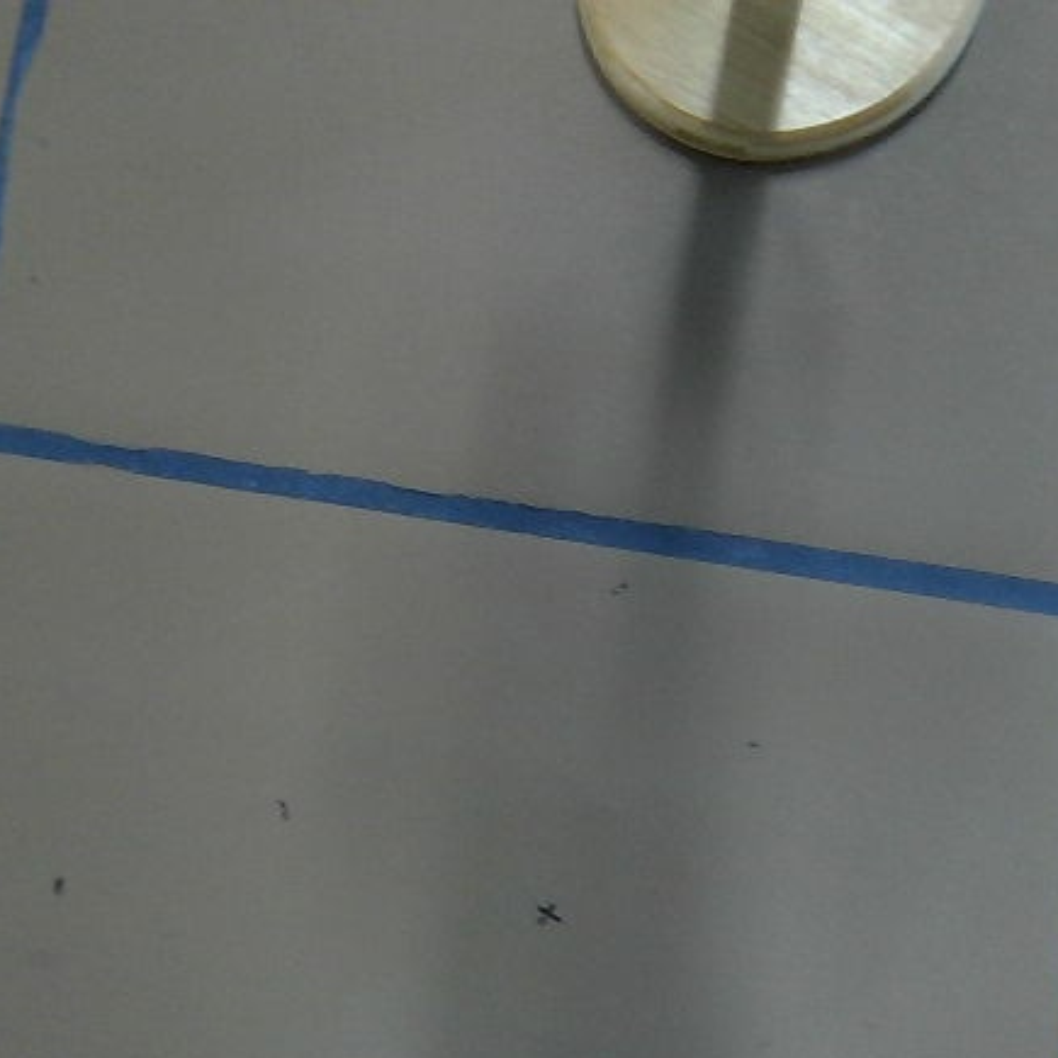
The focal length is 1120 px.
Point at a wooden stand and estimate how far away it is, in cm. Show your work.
Location: (777, 69)
Opposite edges: (606, 80), (942, 80)
Span in the image = 942 - 606 = 336 px
True span ≈ 10.7 cm
Distance from the camera = focal length × true span / span in the image = 1120 × 10.7 / 336 = 35.7 cm
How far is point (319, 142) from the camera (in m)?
0.389
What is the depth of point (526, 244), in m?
0.377
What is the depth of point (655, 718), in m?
0.361
